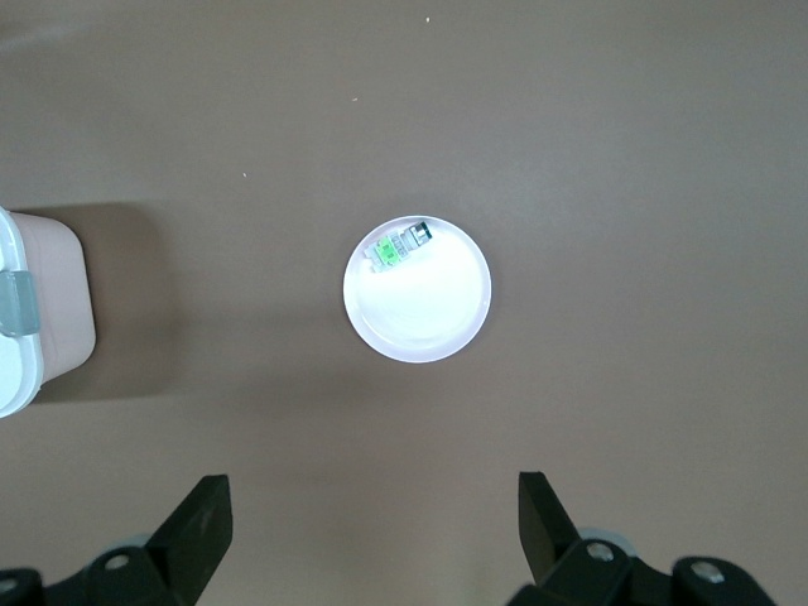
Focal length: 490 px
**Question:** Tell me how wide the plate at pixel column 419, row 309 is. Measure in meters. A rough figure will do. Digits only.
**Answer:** 0.18

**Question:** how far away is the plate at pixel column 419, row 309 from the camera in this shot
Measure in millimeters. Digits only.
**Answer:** 629

